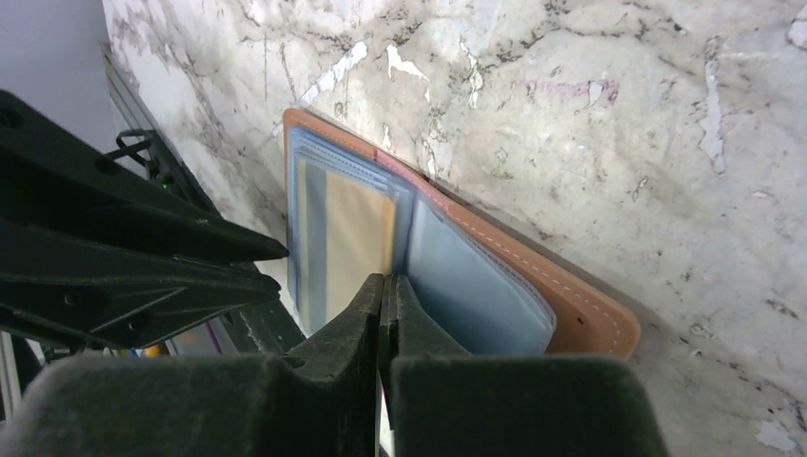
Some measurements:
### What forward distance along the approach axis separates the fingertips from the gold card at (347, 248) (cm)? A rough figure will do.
2 cm from the fingertips.

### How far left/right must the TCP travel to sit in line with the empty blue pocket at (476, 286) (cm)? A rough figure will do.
Roughly 3 cm right.

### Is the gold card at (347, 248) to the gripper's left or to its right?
I'm going with left.

